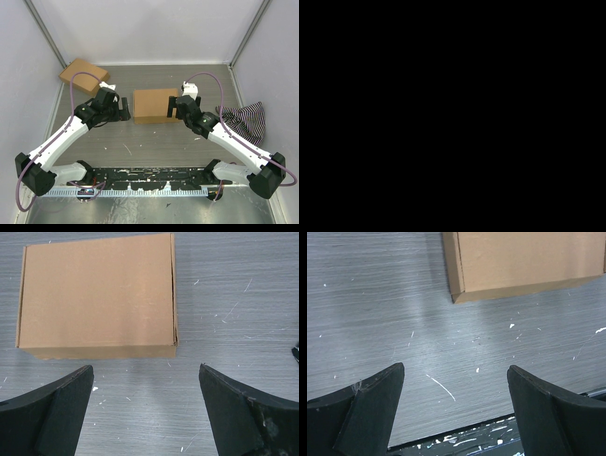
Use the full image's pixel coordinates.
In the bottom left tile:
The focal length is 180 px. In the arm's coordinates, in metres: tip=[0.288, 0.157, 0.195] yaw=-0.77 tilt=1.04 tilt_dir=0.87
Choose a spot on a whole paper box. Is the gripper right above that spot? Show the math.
Whole paper box: at (98, 297)
Spot straight below the gripper: (157, 371)
Error right in the picture ≈ -0.089 m
Error up in the picture ≈ 0.116 m
Picture right, in the arm's axes = (cos(yaw), sin(yaw)) = (cos(-0.77), sin(-0.77)) = (0.718, -0.696)
Picture up, in the arm's axes = (-sin(yaw), cos(yaw)) = (0.696, 0.718)
Move = error right × picture right + error up × picture up = -0.089 × (0.718, -0.696) + 0.116 × (0.696, 0.718) = (0.017, 0.145) m
Target = tip + move = (0.288, 0.157) + (0.017, 0.145) = (0.305, 0.302) m
Distance to move = √(0.017² + 0.145²) = 0.146 m
Lined up (within 0.02 m)? 0.146 ≥ 0.02, so no
